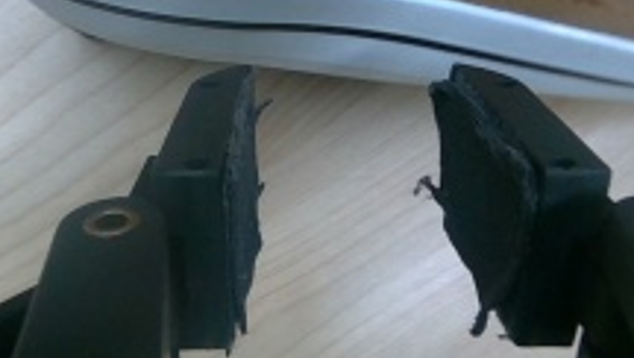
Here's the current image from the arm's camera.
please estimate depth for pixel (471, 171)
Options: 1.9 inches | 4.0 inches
4.0 inches
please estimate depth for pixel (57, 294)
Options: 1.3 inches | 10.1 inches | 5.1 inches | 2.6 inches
2.6 inches
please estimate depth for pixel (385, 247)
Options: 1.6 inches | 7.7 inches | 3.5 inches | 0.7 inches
7.7 inches
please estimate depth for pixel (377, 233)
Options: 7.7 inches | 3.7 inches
7.7 inches
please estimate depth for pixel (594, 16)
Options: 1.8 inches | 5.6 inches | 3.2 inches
5.6 inches
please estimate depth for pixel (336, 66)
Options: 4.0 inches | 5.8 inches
5.8 inches
